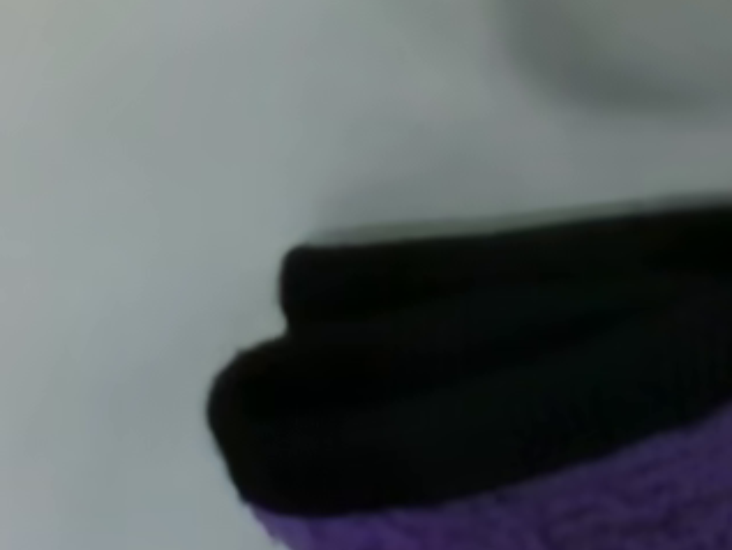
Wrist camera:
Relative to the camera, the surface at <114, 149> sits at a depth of 13.0 cm.
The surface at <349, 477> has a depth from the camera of 11.4 cm.
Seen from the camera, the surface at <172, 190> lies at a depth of 12.9 cm.
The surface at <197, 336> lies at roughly 13.1 cm from the camera.
